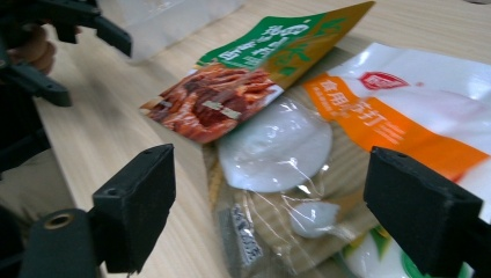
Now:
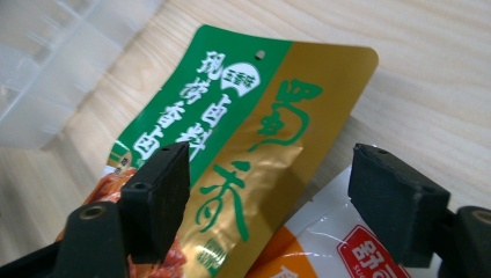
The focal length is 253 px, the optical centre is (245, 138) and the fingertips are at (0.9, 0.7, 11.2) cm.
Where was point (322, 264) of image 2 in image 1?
[349, 82]
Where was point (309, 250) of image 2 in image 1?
[342, 77]
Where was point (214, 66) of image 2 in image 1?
[275, 30]
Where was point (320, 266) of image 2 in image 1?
[348, 82]
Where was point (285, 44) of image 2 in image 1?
[322, 14]
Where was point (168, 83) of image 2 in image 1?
[240, 38]
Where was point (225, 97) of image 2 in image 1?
[284, 37]
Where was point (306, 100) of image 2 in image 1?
[338, 23]
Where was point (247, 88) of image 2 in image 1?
[299, 31]
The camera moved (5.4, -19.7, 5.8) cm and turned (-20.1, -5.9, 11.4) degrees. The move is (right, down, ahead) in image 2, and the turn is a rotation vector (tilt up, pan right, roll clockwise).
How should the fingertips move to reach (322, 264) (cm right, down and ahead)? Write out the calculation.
Match in image 1: (349, 82)
Lens distortion: small
Without the rotation = (349, 82) rotated by (20.1, 5.9, -11.4) degrees = (377, -59)
Parallax in y = -59 - 264 = -323 px
Pixels from centre = -59 - 138 = -197 px
Depth = (focal length × move down - pixels from centre × move ahead) / parallax = (253 × (-19.7) - (-197) × 5.8) / (-323) = (-4984.1 - (-1142.6)) / (-323) = -3841.5 / (-323) = 11.9 cm
Right of the camera = (x - centre x) × depth / focal length = (322 - 245) × 11.9 / 253 = 3.6 cm
Down from the camera = (y - centre y) × depth / focal length = (264 - 138) × 11.9 / 253 = 5.9 cm
From the fingertips = (right, down, depth) - fingertips = (3.6, 5.9, 11.9) - (0.9, 0.7, 11.2) = (2.7, 5.2, 0.7) cm
Would closing now pinch that exact spot? no
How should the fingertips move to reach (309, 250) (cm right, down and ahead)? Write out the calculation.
Match in image 1: (342, 77)
Lens distortion: small
Without the rotation = (342, 77) rotated by (20.1, 5.9, -11.4) degrees = (367, -64)
Parallax in y = -64 - 250 = -314 px
Pixels from centre = -64 - 138 = -202 px
Depth = (focal length × move down - pixels from centre × move ahead) / parallax = (253 × (-19.7) - (-202) × 5.8) / (-314) = (-4984.1 - (-1171.6)) / (-314) = -3812.5 / (-314) = 12.1 cm
Right of the camera = (x - centre x) × depth / focal length = (309 - 245) × 12.1 / 253 = 3.1 cm
Down from the camera = (y - centre y) × depth / focal length = (250 - 138) × 12.1 / 253 = 5.4 cm
From the fingertips = (right, down, depth) - fingertips = (3.1, 5.4, 12.1) - (0.9, 0.7, 11.2) = (2.2, 4.7, 0.9) cm
Would closing now pinch that exact spot? no
